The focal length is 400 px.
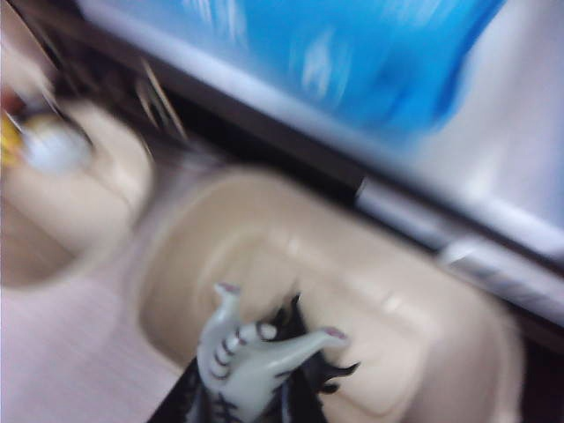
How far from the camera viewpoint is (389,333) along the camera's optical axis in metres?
0.24

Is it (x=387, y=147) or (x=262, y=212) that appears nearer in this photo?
(x=387, y=147)

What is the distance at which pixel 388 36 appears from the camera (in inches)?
5.02

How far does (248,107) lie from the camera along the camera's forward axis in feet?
0.56

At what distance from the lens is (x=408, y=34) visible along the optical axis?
126 millimetres

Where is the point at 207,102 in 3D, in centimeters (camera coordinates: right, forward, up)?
(-3.6, 18.0, 4.8)

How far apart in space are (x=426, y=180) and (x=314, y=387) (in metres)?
0.14

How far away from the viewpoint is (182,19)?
175 millimetres

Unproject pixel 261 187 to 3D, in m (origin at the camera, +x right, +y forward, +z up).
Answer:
(-0.015, 0.231, 0.013)

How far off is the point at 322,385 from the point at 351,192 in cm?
11.0

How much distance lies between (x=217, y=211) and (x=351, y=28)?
0.14 meters

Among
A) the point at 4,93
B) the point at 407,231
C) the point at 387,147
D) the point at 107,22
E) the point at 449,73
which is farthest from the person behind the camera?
the point at 4,93

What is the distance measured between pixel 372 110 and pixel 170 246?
0.13 meters

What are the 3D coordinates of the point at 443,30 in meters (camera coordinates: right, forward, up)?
(0.048, 0.125, 0.056)

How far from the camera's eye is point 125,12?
185 millimetres

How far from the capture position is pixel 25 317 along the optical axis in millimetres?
251

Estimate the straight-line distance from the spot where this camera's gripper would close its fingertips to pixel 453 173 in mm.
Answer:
102

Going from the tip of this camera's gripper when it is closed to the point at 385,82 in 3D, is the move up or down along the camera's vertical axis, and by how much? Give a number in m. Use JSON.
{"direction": "up", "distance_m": 0.081}

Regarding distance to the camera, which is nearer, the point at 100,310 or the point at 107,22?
the point at 107,22

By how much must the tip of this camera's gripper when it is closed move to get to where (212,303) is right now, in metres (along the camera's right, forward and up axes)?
(-0.036, 0.148, -0.020)

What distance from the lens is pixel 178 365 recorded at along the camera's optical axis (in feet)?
0.63

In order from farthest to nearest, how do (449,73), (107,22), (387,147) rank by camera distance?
(107,22)
(387,147)
(449,73)

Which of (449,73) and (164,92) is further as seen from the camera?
(164,92)

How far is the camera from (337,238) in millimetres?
231

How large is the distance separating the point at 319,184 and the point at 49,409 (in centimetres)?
20.3

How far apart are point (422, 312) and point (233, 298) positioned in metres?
0.17

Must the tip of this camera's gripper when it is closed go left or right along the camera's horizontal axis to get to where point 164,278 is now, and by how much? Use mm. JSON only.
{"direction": "left", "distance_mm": 58}
